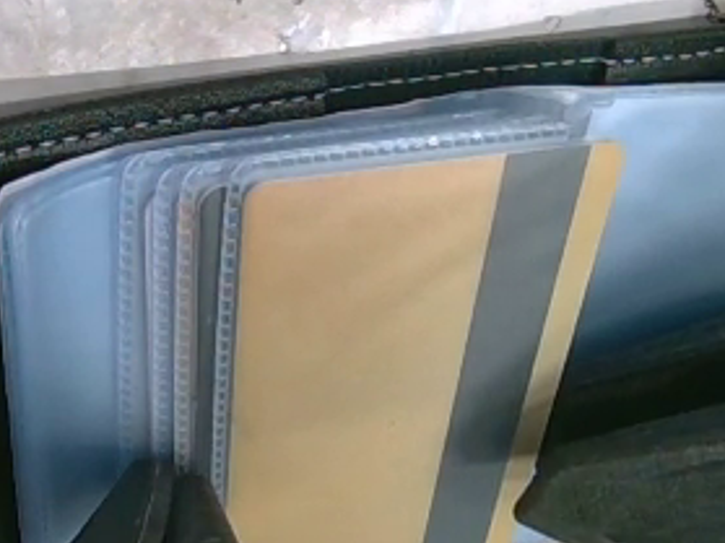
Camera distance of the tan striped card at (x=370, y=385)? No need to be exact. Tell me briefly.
15 centimetres, roughly.
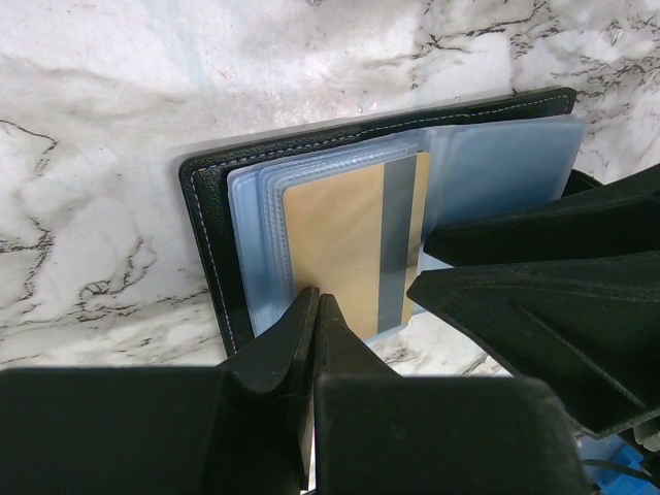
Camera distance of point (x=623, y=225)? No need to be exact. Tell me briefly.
14 centimetres, roughly.
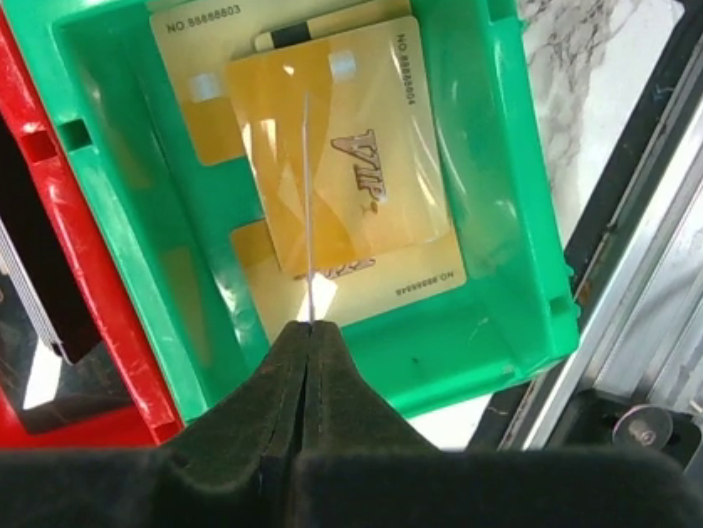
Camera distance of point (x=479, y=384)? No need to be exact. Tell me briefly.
24 centimetres, roughly.
